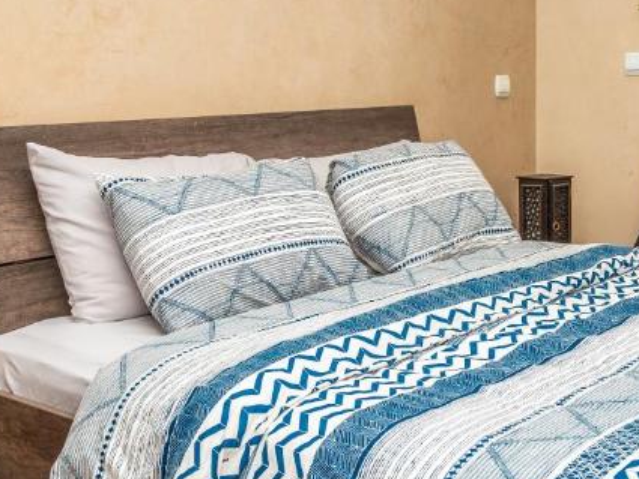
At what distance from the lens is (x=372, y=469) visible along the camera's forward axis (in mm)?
1573

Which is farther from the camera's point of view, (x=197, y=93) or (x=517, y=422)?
(x=197, y=93)

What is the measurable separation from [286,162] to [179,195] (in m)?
0.38

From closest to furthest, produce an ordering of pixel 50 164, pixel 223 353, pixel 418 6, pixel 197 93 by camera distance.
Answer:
pixel 223 353 → pixel 50 164 → pixel 197 93 → pixel 418 6

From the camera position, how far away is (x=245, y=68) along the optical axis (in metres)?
3.10

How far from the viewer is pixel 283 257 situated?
8.14ft

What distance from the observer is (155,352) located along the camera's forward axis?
2.10m

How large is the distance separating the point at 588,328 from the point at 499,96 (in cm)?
207

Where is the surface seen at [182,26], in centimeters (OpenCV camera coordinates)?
(-38, -60, 292)

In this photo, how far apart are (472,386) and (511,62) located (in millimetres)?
2559

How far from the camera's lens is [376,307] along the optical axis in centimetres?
231

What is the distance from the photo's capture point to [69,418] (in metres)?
2.14

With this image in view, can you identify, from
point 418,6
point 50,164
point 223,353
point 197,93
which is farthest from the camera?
point 418,6

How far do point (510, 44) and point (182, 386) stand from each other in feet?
8.62

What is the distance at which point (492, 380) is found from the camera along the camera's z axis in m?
1.84

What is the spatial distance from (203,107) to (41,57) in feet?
1.73

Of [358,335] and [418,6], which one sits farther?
[418,6]

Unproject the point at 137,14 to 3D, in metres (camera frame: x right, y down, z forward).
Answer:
(-0.48, -0.60, 2.80)

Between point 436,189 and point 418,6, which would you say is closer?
point 436,189

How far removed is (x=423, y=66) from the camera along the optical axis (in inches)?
146

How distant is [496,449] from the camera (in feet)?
5.07

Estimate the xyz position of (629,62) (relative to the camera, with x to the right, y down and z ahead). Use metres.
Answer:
(1.21, -0.69, 3.92)

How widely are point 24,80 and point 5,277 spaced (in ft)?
1.60
